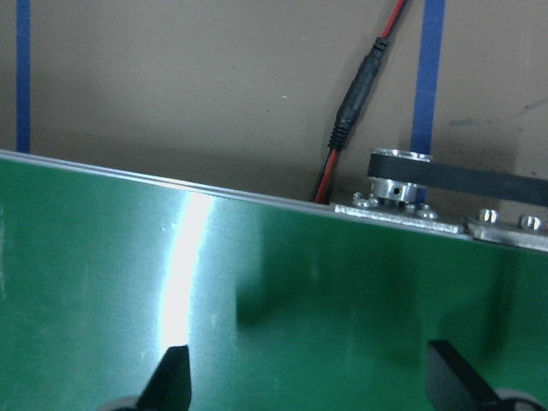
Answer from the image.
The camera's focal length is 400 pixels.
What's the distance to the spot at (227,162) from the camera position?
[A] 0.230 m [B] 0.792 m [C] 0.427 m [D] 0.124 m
[A]
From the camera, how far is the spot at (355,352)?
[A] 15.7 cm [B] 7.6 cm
[A]
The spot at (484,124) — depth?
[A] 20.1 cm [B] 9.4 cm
[A]
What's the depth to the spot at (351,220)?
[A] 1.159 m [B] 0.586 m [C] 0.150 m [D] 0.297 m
[C]
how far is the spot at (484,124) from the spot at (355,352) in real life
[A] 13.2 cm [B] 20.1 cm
[A]
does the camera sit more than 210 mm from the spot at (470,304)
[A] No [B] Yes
[A]
